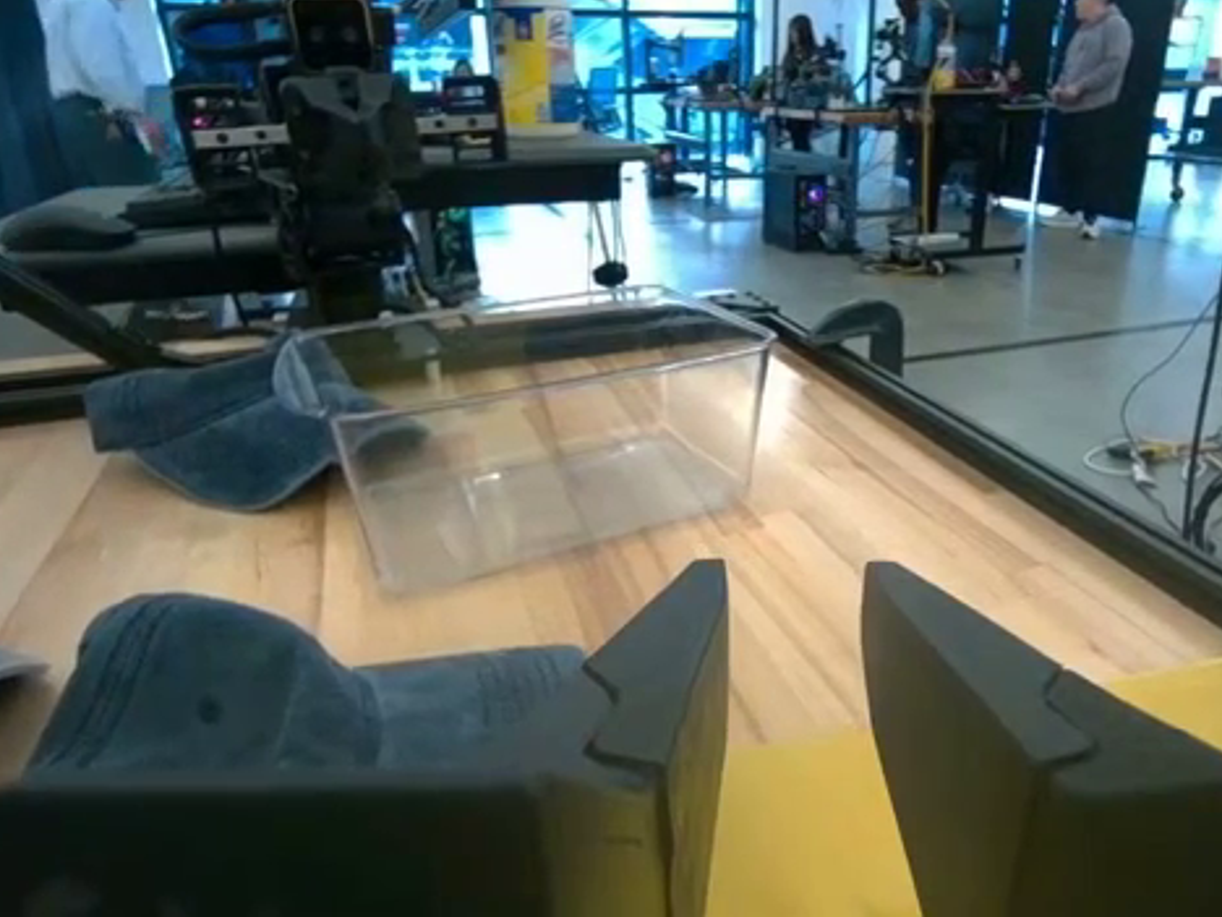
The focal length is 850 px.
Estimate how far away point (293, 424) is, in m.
0.479
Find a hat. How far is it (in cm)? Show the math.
Pixel: (220, 432)
Endpoints: (225, 362), (253, 511)
Size in pixels = √((253 - 225)² + (511 - 362)²) = 152 px
Actual size ≈ 8.9 cm
Distance = focal length · actual size / size in pixels = 850 · 8.9 / 152 = 49.8 cm
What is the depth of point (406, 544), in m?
0.417
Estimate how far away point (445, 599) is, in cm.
41.5
